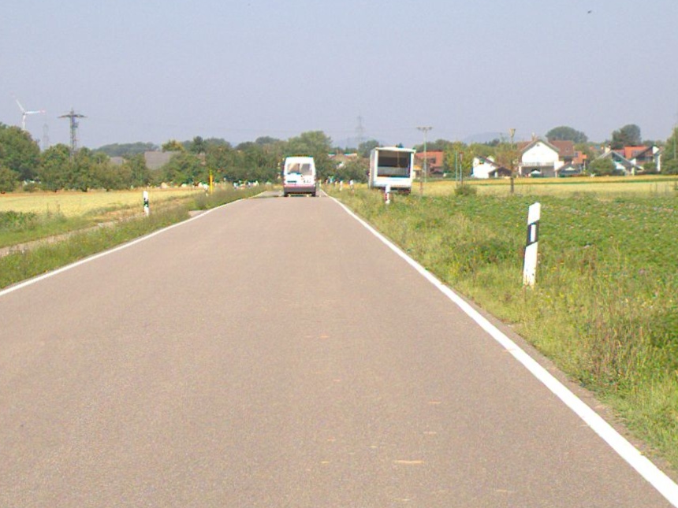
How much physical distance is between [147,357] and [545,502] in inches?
360

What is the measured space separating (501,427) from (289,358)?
524 centimetres

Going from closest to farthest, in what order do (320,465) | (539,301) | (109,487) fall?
(109,487), (320,465), (539,301)

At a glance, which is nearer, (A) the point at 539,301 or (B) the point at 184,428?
(B) the point at 184,428

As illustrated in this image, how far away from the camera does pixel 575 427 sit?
1522 centimetres

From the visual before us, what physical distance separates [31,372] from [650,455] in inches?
265

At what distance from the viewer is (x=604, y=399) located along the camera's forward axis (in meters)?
16.9

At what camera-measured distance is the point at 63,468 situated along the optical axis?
44.2 feet

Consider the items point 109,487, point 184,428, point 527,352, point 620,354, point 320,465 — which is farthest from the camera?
point 527,352

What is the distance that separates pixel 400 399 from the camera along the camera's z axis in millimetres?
16942

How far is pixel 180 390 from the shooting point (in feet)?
57.2

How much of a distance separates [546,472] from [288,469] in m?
1.26

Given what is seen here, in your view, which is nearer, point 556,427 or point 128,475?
point 128,475

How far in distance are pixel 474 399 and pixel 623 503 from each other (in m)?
4.91

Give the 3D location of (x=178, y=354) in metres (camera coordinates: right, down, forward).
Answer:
(-1.23, 0.77, 20.69)

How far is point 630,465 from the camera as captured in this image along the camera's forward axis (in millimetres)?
13433

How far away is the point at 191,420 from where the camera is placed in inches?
611

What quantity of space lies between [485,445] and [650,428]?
52.4 inches

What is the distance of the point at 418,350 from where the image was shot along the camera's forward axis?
21220mm

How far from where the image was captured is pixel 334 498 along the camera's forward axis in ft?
39.5

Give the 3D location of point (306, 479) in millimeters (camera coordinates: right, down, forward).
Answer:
(-157, 1065, 12855)

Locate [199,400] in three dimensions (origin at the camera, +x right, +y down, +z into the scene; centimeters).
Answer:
(-87, 90, 1677)

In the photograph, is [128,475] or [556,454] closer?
[128,475]
